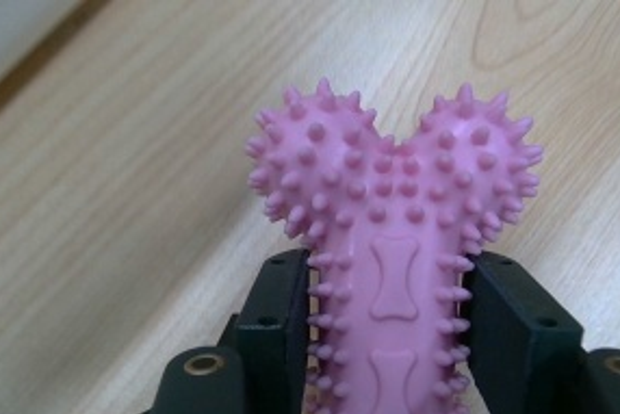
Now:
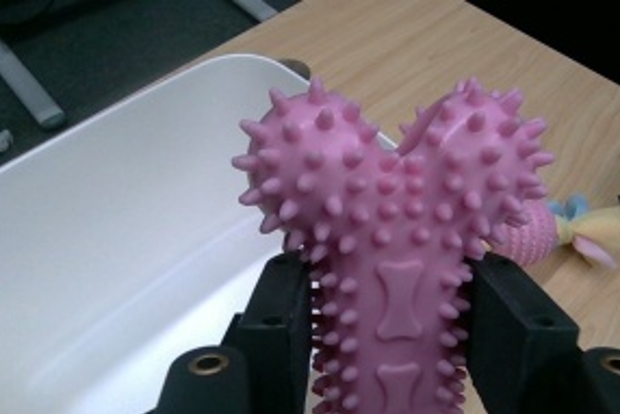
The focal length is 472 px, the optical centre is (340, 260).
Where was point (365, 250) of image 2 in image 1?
moved
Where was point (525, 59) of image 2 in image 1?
out of view
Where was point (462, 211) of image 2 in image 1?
moved
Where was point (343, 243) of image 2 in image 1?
moved
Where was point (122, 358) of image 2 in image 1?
out of view
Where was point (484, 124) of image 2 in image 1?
moved
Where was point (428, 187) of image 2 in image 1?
moved
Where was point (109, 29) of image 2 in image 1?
out of view
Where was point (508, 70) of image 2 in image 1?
out of view
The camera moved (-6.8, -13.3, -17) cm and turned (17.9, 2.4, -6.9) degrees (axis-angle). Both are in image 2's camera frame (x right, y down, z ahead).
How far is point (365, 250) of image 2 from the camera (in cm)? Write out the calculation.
Same point in image 1: it moved, so can't triangulate
Depth ≈ 8.5 cm
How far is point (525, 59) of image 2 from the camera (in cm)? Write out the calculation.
Same point in image 1: out of view, so can't triangulate
Depth ≈ 52.7 cm
